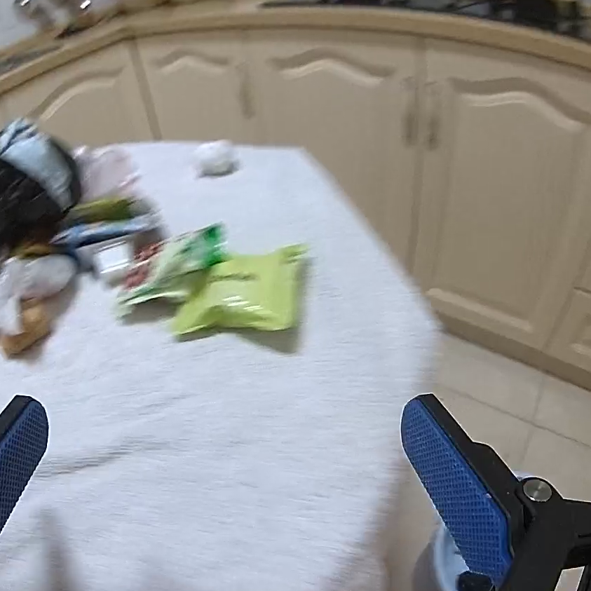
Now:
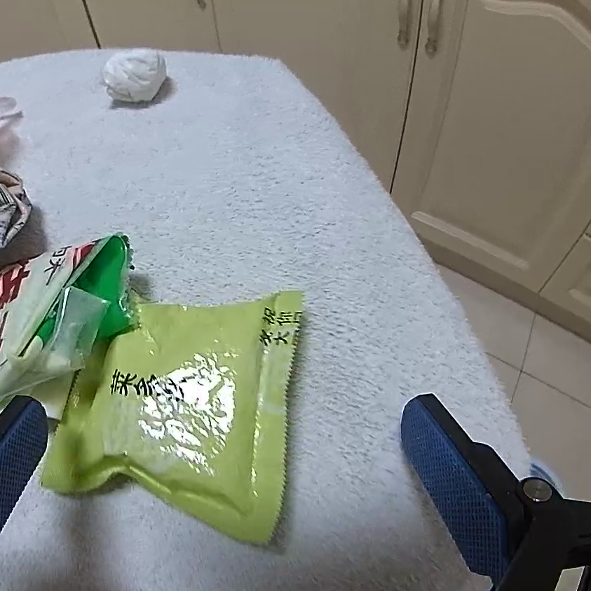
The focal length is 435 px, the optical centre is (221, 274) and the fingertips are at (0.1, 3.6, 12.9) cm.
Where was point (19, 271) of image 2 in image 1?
[160, 240]
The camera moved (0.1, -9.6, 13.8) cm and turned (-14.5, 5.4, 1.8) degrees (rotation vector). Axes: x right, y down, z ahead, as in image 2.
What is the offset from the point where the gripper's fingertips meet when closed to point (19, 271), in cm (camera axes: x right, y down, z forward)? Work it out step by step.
Same point in image 1: (160, 240)
Lens distortion: large, but it has little effect on this depth
Corrected for the turn = (160, 240) rotated by (14.5, -5.4, -1.8) degrees = (110, 125)
Shift in y = 125 - 271 = -146 px
Pixels from centre = 125 - 274 = -149 px
Depth = (focal length · move down - pixels from centre · move ahead) / shift = (435 · (-9.6) - (-149) · 13.8) / (-146) = (-4176 - (-2056.2)) / (-146) = -2119.8 / (-146) = 14.5 cm
Right of the camera ≈ -7.3 cm
Down from the camera ≈ -0.1 cm
From the fingertips = (right, down, depth) - fingertips = (-7.3, -0.1, 14.5) - (0.1, 3.6, 12.9) = (-7.4, -3.7, 1.6) cm
Between the fingers? no
